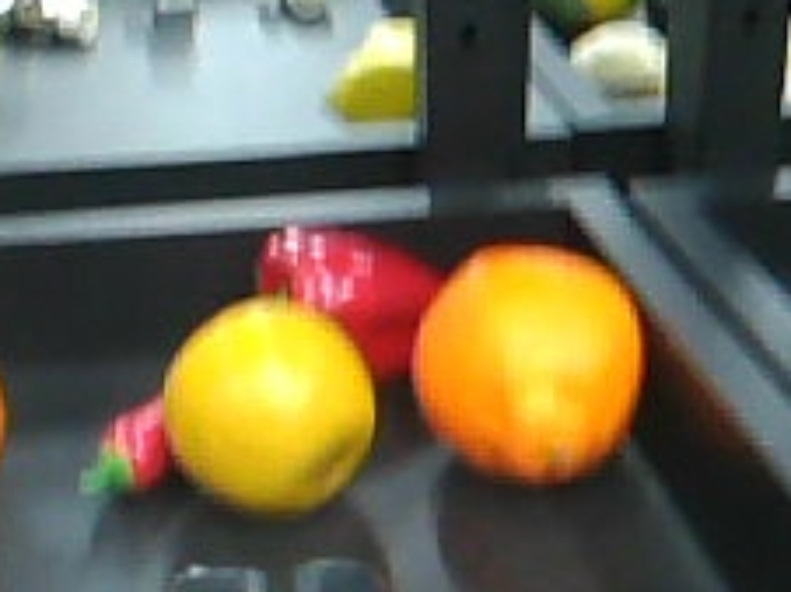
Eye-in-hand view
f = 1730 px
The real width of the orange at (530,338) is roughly 9 cm.
